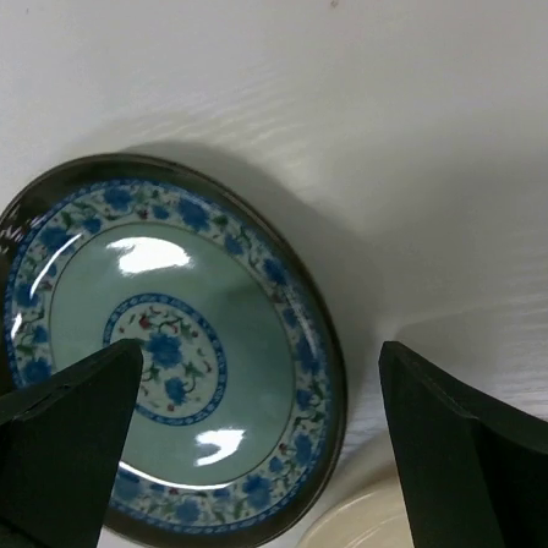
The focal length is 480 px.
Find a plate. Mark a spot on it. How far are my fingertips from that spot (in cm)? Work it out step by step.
Where the fingertips would meet: at (258, 352), depth ≈ 14.9 cm
Plate: at (115, 247), depth ≈ 17.5 cm
Ahead = object depth − fingertip depth = 17.5 − 14.9 = 2.6 cm
Right of the fingertips ≈ -5.3 cm
Down from the fingertips ≈ -3.5 cm
Total distance = √(ahead² + right² + down²) = √(2.6² + (-5.3)² + (-3.5)²) = 6.9 cm
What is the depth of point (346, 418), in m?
0.15
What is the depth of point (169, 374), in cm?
18.3
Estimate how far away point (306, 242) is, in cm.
15.3
